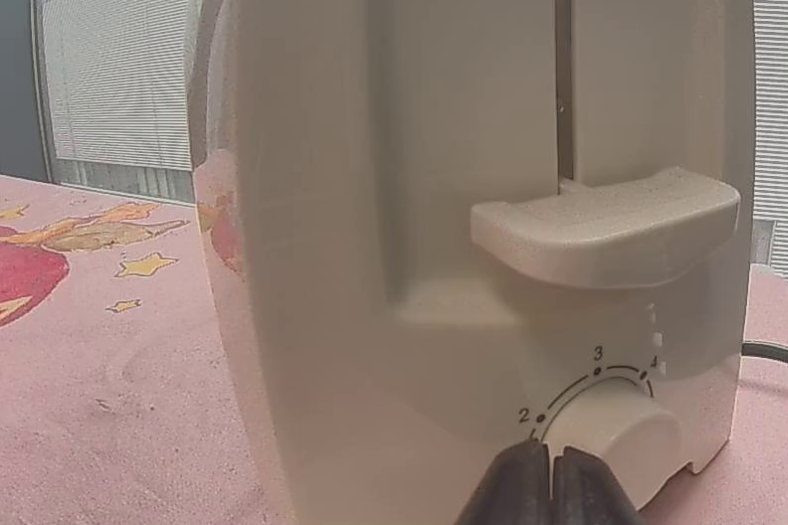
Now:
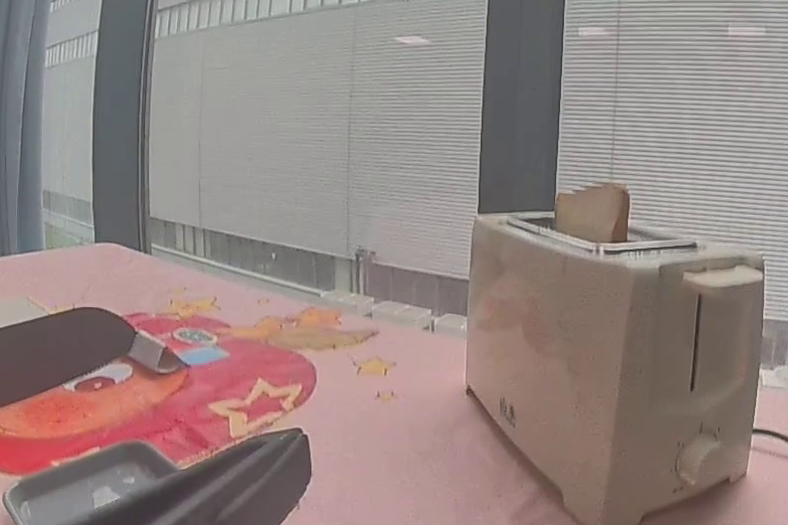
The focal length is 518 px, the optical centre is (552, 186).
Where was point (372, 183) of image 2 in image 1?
hidden
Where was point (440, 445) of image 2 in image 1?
[146, 388]
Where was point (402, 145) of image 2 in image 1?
hidden
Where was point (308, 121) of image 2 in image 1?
[187, 7]
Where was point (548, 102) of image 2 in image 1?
out of view
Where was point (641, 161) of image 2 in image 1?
hidden
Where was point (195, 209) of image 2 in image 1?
[90, 132]
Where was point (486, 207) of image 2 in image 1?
hidden
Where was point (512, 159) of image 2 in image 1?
hidden
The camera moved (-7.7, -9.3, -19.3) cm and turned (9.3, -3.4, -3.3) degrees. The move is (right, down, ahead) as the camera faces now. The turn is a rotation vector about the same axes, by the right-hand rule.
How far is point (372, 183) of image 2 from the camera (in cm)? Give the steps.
In image 1: hidden, so can't triangulate
Depth by eye ≈ 108.0 cm
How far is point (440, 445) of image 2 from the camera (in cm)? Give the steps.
In image 1: (146, 388)
Lens distortion: too large to triangulate
Depth by eye ≈ 35.7 cm
